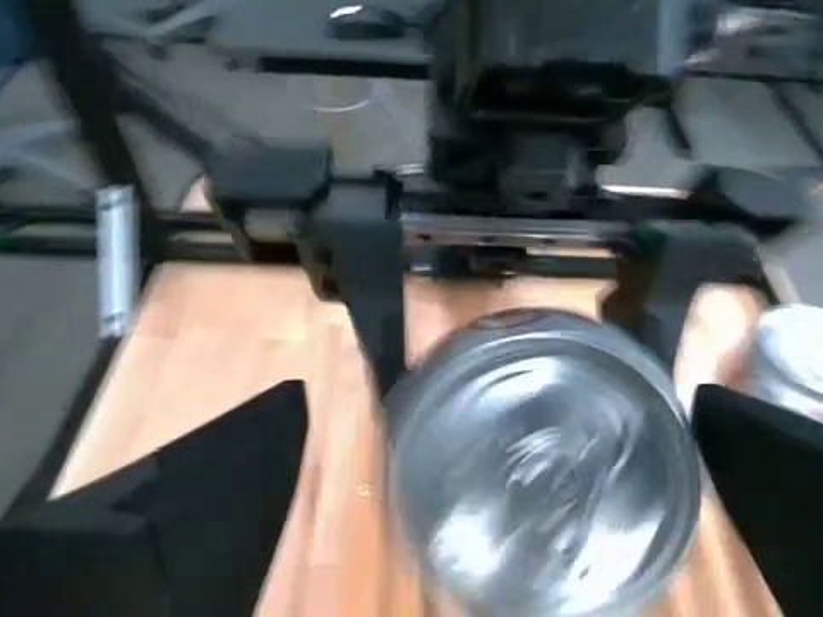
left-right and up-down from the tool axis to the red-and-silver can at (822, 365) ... Right: 15 cm / down: 6 cm.
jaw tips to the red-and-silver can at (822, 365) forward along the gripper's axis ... 13 cm.
